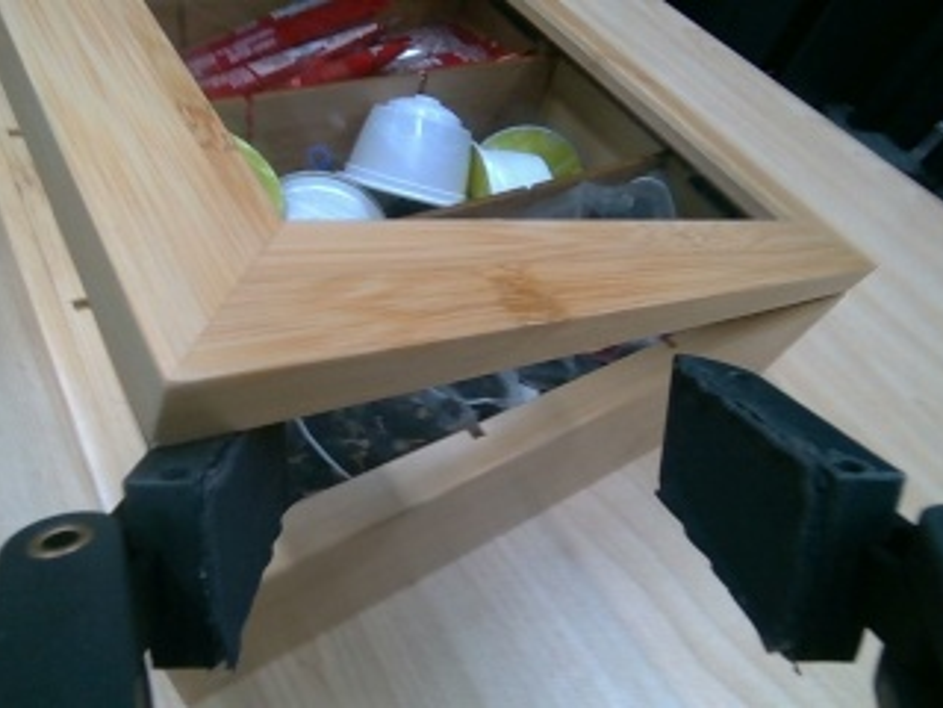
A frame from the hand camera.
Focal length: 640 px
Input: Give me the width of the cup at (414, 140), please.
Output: About 4.0 centimetres
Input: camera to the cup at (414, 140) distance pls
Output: About 22.0 centimetres
